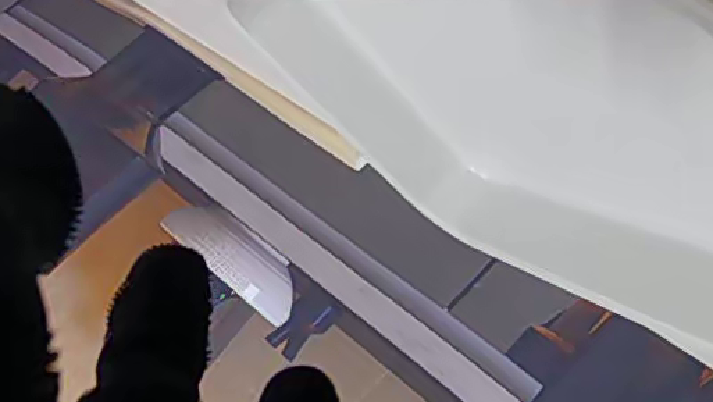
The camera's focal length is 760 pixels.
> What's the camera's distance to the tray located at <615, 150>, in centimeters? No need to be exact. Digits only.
33
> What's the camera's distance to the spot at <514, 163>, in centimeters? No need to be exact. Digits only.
41
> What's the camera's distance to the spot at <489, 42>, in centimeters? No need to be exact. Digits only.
32
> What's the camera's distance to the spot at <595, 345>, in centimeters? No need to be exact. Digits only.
54
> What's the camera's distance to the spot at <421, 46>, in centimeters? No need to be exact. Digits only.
37
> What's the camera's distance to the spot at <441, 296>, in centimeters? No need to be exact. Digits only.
57
